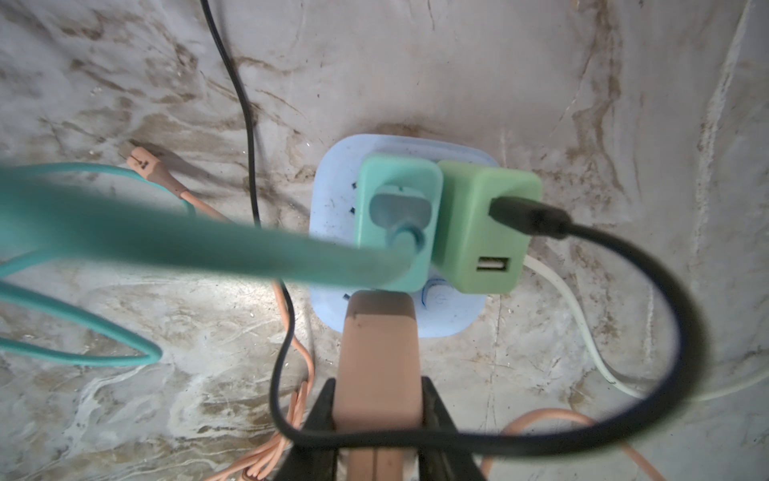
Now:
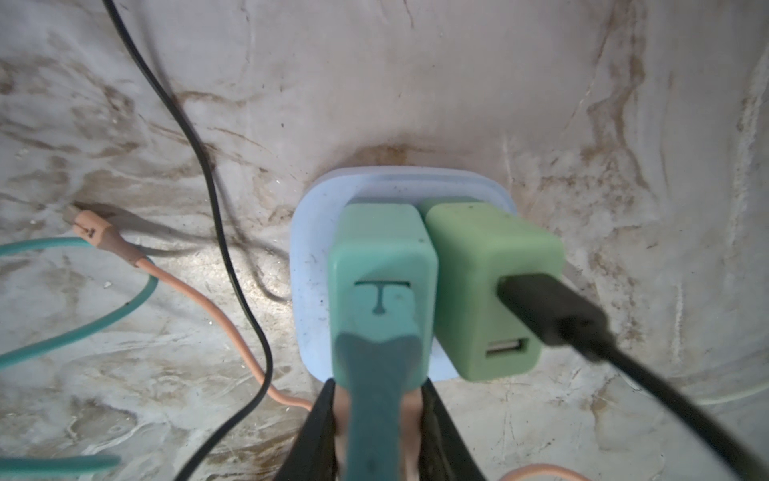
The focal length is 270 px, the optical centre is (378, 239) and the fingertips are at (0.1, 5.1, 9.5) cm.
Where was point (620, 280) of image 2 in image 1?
[597, 274]
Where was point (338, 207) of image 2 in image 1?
[358, 159]
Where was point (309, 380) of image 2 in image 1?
[310, 336]
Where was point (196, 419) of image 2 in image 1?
[200, 363]
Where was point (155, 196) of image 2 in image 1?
[201, 143]
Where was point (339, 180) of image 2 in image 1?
[361, 137]
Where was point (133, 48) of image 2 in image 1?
[208, 16]
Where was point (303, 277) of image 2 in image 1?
[321, 219]
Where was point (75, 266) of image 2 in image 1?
[119, 198]
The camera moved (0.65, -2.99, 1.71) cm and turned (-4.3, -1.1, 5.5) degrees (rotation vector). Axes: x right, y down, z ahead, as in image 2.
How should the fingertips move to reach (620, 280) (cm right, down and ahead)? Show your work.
In image 1: (597, 274)
Lens distortion: small
Corrected for the turn = (597, 274) rotated by (4.3, 1.1, -5.5) degrees = (606, 232)
Disparity in y = 232 − 280 = -48 px
Pixels from centre = 232 − 239 = -7 px
Depth = (focal length × move down − pixels from centre × move ahead) / disparity = (270 × (-2.99) − (-7) × 1.71) / (-48) = (-807.3 − (-11.97)) / (-48) = -795.33 / (-48) = 16.6 cm
Right of the camera = (x − centre x) × depth / focal length = (620 − 378) × 16.6 / 270 = 14.9 cm
Down from the camera = (y − centre y) × depth / focal length = (280 − 239) × 16.6 / 270 = 2.5 cm
Offset = (right, down, depth) − fingertips = (14.9, 2.5, 16.6) − (0.1, 5.1, 9.5) = (14.8, -2.6, 7.1) cm
Would closing now pinch that exact spot? no
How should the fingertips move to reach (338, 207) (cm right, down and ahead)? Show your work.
In image 1: (358, 159)
Lens distortion: small
Corrected for the turn = (358, 159) rotated by (4.3, 1.1, -5.5) degrees = (354, 139)
Disparity in y = 139 − 207 = -68 px
Pixels from centre = 139 − 239 = -100 px
Depth = (focal length × move down − pixels from centre × move ahead) / disparity = (270 × (-2.99) − (-100) × 1.71) / (-68) = (-807.3 − (-171)) / (-68) = -636.3 / (-68) = 9.4 cm
Right of the camera = (x − centre x) × depth / focal length = (338 − 378) × 9.4 / 270 = -1.4 cm
Down from the camera = (y − centre y) × depth / focal length = (207 − 239) × 9.4 / 270 = -1.1 cm
Offset = (right, down, depth) − fingertips = (-1.4, -1.1, 9.4) − (0.1, 5.1, 9.5) = (-1.5, -6.2, -0.1) cm
Would closing now pinch that exact spot? no
